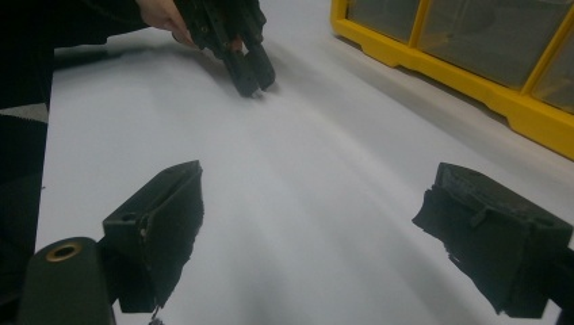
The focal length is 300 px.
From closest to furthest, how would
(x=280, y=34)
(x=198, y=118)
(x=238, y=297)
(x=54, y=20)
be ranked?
(x=238, y=297) < (x=198, y=118) < (x=54, y=20) < (x=280, y=34)

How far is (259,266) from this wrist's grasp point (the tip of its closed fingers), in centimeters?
7.2

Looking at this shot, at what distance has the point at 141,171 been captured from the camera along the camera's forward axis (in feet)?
0.710

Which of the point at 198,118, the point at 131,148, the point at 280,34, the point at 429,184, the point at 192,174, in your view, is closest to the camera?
the point at 192,174

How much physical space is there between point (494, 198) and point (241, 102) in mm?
246

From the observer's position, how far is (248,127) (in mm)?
253

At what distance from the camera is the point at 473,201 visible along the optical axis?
73 millimetres

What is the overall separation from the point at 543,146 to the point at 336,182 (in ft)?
0.556

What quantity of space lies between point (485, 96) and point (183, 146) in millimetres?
264

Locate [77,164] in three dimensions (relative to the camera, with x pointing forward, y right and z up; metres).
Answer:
(0.225, -0.160, -0.002)

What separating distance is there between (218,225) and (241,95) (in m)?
0.157

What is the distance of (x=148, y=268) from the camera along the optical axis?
2.58 inches

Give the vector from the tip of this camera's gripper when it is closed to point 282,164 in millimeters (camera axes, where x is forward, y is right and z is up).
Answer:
(106, -12, 5)

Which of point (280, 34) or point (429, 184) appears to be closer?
point (429, 184)

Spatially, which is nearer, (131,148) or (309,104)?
(131,148)

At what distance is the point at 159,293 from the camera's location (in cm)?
6.9

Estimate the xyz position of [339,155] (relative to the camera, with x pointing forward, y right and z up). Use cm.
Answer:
(22.5, 4.0, 0.5)

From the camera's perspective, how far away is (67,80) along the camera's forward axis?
0.330 metres

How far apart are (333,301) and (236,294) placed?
0.048 m

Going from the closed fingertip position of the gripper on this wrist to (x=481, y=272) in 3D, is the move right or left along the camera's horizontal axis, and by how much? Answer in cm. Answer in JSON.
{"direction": "right", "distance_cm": 3.9}

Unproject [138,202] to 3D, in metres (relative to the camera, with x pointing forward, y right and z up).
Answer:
(0.070, -0.035, -0.010)

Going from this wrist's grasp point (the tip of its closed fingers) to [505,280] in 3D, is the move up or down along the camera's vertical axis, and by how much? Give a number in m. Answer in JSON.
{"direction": "down", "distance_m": 0.020}

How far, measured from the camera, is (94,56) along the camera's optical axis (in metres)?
0.379

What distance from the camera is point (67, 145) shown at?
243mm

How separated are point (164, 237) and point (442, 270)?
144 mm

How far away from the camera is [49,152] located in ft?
0.776

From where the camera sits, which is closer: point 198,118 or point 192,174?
point 192,174
